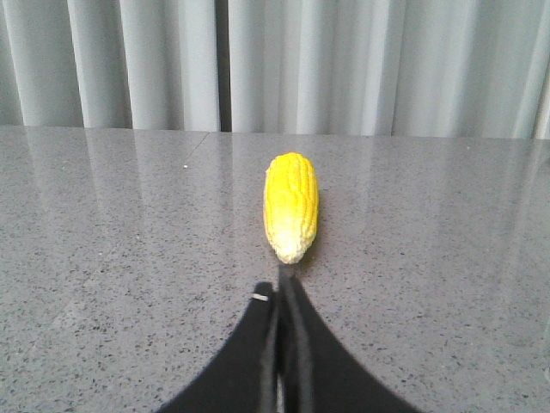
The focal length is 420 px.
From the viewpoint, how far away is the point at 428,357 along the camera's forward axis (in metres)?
0.24

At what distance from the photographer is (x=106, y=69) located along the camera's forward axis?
72.7 centimetres

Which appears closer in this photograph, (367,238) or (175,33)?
(367,238)

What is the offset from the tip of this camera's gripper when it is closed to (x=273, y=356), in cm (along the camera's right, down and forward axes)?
(-0.3, -0.2, -3.8)

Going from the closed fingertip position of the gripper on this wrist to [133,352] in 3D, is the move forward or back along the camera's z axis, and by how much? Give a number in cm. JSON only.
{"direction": "forward", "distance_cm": 12.1}

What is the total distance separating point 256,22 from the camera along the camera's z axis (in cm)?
68.7

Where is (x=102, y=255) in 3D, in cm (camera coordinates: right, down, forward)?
(-13.4, 4.7, 33.5)

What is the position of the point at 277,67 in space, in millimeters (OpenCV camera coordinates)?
(8, -219, 720)

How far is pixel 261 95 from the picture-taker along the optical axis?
0.73 m

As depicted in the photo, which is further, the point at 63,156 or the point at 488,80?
the point at 488,80

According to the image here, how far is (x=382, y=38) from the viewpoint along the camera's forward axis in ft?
2.19

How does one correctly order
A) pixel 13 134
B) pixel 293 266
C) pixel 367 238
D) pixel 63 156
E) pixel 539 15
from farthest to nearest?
pixel 13 134, pixel 539 15, pixel 63 156, pixel 367 238, pixel 293 266

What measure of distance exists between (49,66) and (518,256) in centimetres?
74.3

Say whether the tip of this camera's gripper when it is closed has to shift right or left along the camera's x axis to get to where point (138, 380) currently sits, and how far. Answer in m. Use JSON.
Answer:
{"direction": "left", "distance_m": 0.072}

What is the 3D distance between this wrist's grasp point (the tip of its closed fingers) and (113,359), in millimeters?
157

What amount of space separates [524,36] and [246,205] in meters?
0.55

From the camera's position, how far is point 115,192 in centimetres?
46.5

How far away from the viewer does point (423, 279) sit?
311 mm

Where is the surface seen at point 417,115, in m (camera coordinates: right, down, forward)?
(0.253, -0.141, 0.742)

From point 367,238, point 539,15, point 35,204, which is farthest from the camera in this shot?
point 539,15

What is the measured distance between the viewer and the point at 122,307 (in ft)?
0.90

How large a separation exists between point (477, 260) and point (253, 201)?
21.6 cm

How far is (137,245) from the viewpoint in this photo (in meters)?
0.35

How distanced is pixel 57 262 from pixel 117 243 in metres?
0.05

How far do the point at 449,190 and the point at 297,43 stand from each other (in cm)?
35.1

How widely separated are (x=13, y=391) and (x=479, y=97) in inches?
29.62

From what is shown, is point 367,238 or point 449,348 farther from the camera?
point 367,238
